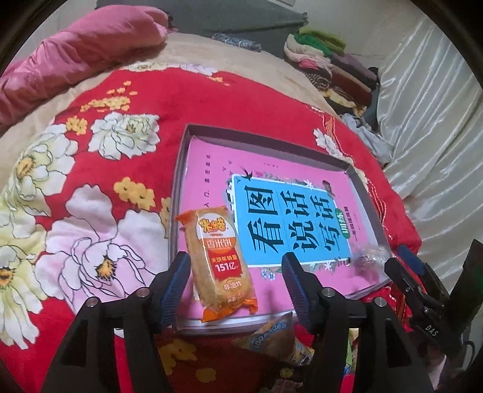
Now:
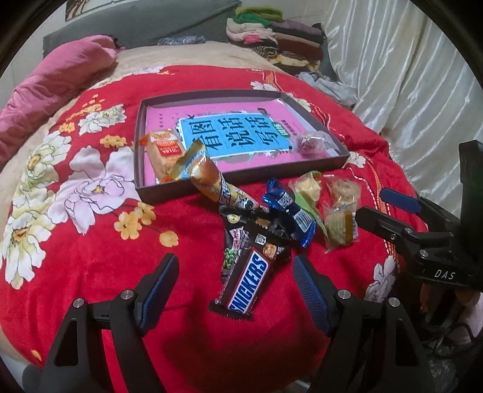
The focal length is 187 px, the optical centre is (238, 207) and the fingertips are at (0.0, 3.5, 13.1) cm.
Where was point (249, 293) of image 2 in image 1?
out of view
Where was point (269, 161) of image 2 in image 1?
[327, 278]
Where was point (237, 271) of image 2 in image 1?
out of view
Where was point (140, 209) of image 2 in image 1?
[177, 348]
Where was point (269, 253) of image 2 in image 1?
out of view
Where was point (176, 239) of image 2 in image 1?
[214, 375]
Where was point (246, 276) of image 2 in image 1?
out of view
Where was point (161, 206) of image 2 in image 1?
[203, 344]
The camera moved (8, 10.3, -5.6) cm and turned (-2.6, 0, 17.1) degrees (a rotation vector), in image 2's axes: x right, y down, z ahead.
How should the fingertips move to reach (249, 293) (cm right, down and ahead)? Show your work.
Match in image 1: out of view, so can't triangulate
Depth by eye ≈ 13.9 cm
Right of the camera ≈ 0.9 cm
Down from the camera ≈ 7.0 cm
From the fingertips = (right, down, depth) - fingertips = (0.9, 7.0, 13.9) - (0.0, 3.5, 13.1) = (0.9, 3.5, 0.8) cm
Is that point where the fingertips would close? no
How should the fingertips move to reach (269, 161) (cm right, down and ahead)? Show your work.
Match in image 1: (327, 278)
Lens distortion: too large to triangulate
Depth by eye ≈ 24.8 cm
Right of the camera ≈ 4.3 cm
Down from the camera ≈ -6.3 cm
From the fingertips = (right, down, depth) - fingertips = (4.3, -6.3, 24.8) - (0.0, 3.5, 13.1) = (4.3, -9.8, 11.7) cm
Is that point where the fingertips would close? no
